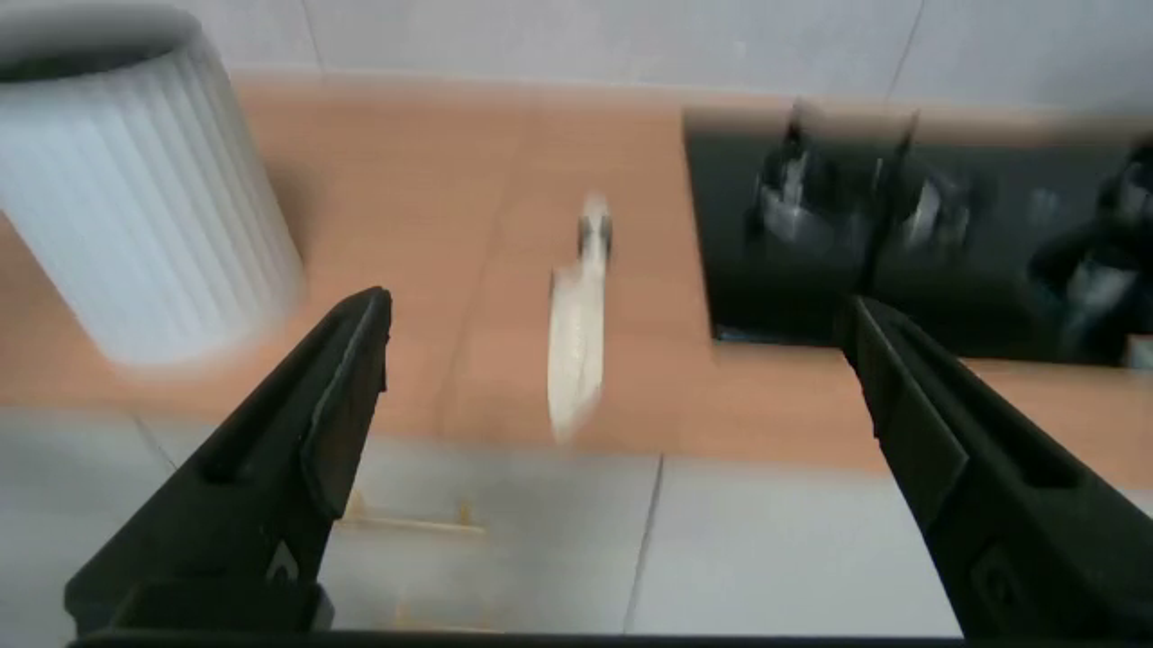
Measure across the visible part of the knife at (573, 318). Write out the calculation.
True span ≈ 4.3 cm
Edges: (551, 317), (605, 320)
Span in pixels = √((605 - 551)² + (320 - 317)²) = 54 px
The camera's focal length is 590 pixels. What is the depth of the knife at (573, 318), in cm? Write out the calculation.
Depth = focal length · true span / span in pixels = 590 · 4.3 / 54 = 47.0 cm
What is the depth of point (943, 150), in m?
0.725
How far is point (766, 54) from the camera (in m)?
0.860
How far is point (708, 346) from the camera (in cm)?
46.6
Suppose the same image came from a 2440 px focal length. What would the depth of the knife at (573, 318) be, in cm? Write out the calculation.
Depth = focal length · true span / span in pixels = 2440 · 4.3 / 54 = 194.3 cm
